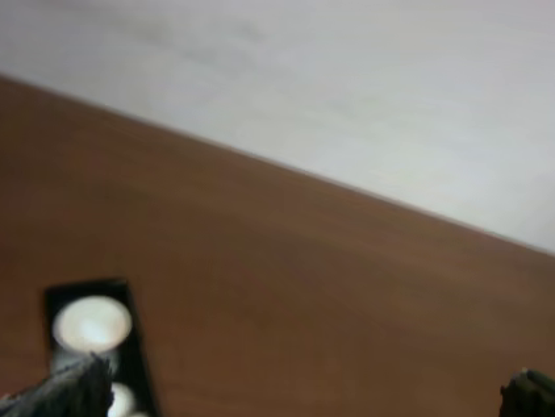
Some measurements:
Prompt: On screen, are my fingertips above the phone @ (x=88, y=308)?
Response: No.

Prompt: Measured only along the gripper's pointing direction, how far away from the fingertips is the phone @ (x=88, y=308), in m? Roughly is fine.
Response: Approximately 0.24 metres.

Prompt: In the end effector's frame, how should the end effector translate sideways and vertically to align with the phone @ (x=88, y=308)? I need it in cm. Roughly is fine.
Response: 20 centimetres left, 15 centimetres down.

